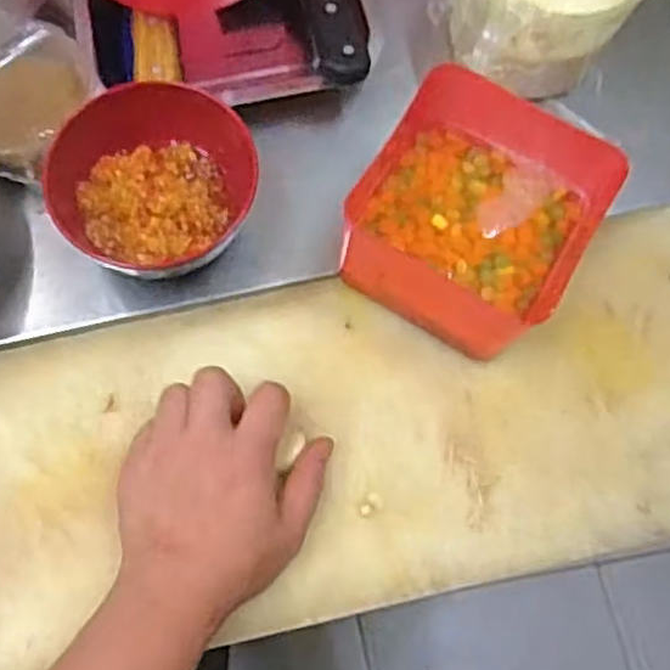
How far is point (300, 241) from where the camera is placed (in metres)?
0.532

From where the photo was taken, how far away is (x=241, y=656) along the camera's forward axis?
4.038 feet

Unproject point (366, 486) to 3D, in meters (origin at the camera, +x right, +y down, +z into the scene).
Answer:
(0.018, 0.089, 0.482)

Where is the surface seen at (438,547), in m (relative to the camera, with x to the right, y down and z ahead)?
(0.058, 0.121, 0.475)

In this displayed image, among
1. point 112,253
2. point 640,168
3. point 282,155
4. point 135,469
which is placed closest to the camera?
point 135,469

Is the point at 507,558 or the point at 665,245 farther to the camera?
the point at 665,245

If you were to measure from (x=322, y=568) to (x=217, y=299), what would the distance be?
0.177 metres

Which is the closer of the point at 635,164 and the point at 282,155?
the point at 282,155

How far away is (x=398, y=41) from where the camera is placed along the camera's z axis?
1.932 feet

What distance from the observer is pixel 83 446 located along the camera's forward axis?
475 millimetres

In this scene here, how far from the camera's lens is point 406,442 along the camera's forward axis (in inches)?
19.39

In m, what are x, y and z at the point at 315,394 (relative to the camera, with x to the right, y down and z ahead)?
(-0.013, 0.036, 0.499)

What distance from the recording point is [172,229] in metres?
0.486

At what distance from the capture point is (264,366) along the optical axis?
50.1 cm

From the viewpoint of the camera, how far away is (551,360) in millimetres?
528

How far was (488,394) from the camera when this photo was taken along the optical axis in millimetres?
510

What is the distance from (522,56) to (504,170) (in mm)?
78

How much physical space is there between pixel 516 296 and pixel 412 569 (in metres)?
0.169

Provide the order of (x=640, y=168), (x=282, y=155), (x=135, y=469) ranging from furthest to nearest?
(x=640, y=168) → (x=282, y=155) → (x=135, y=469)

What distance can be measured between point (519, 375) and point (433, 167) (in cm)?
14.1

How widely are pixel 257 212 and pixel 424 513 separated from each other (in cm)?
21.5

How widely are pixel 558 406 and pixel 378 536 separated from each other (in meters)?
0.139

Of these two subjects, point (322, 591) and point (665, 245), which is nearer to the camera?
point (322, 591)
